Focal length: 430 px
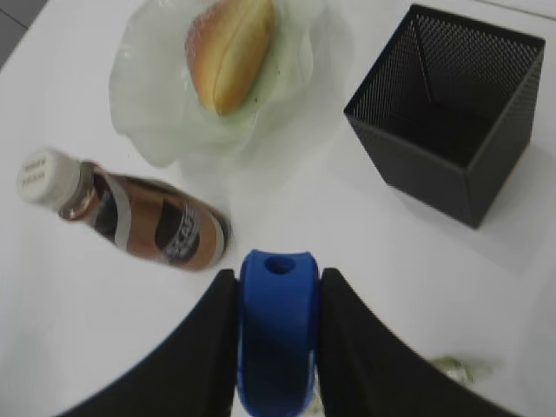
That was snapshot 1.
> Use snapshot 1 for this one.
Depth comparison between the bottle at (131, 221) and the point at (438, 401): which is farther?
bottle at (131, 221)
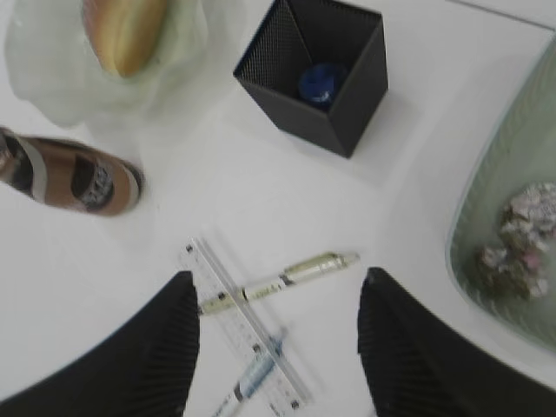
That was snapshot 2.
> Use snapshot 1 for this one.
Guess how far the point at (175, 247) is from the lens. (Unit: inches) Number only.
12.2
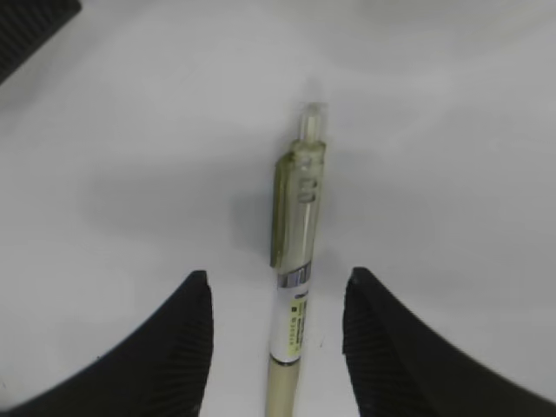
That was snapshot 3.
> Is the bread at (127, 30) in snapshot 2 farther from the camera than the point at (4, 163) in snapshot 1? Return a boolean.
False
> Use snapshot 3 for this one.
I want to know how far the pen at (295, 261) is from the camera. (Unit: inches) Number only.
5.7
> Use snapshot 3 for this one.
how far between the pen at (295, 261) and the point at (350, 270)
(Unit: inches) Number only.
0.8
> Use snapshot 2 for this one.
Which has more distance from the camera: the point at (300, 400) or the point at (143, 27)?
point at (143, 27)
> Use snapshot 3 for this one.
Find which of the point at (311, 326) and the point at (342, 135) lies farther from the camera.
point at (311, 326)
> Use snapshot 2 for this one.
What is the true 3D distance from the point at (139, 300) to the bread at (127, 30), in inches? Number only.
9.4
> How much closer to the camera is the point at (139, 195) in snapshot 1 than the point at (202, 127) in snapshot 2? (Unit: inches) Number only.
4.4
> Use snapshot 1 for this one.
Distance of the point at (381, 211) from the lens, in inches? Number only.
12.4
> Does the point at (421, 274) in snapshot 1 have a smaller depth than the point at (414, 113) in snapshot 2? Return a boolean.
True
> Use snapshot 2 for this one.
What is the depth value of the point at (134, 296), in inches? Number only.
15.0
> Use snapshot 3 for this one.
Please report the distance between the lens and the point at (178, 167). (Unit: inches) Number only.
5.8
